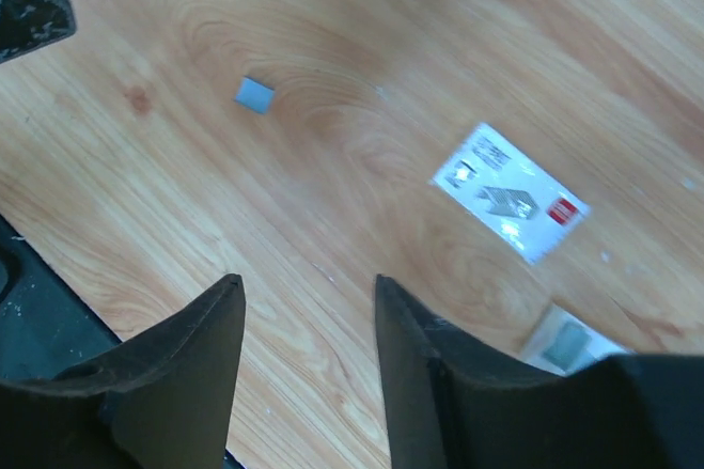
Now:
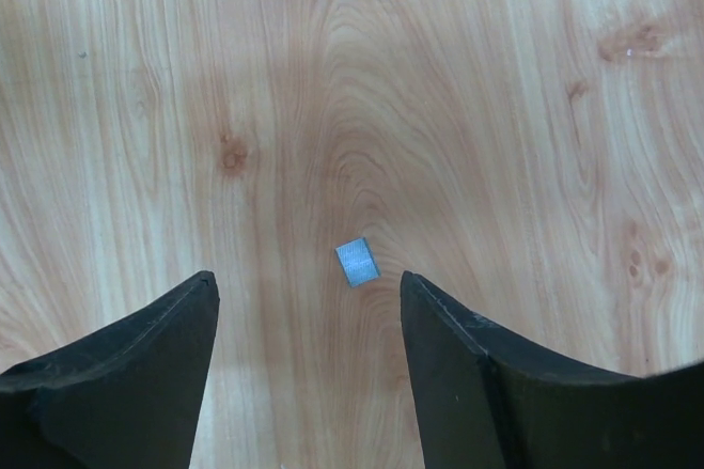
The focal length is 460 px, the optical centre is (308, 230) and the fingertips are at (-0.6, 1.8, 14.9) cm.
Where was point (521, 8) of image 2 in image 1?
out of view
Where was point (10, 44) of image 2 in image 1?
out of view
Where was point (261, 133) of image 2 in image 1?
[141, 71]
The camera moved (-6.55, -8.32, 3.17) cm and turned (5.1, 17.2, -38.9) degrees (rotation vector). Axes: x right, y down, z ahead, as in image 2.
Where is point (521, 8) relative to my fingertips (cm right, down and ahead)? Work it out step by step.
Same point in image 1: out of view, so can't triangulate
Depth: about 18.5 cm
Right of the camera: about 8.7 cm
Down from the camera: about -9.1 cm
Offset = (right, down, depth) - fingertips = (8.7, -9.1, 18.5) - (-0.6, 1.8, 14.9) = (9.3, -10.9, 3.6) cm
Between the fingers? no
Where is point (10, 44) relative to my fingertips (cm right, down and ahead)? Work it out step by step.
Same point in image 1: out of view, so can't triangulate
Depth: about 18.8 cm
Right of the camera: about -12.4 cm
Down from the camera: about -7.7 cm
Offset = (right, down, depth) - fingertips = (-12.4, -7.7, 18.8) - (-0.6, 1.8, 14.9) = (-11.8, -9.5, 3.9) cm
Between the fingers? no
